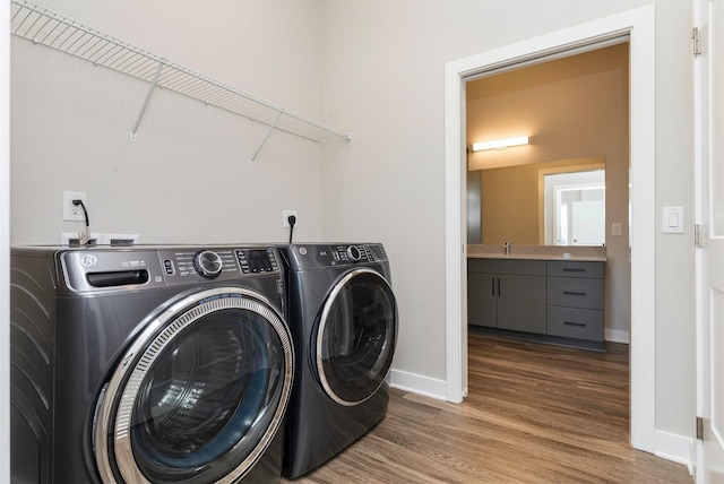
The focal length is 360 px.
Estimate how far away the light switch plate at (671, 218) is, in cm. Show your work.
Opposite edges: (673, 206), (673, 234)
Real size ≈ 11.5 cm
Size in pixels = 234 − 206 = 28 px
Depth = focal length × real size / size in pixels = 360 × 11.5 / 28 = 147.9 cm
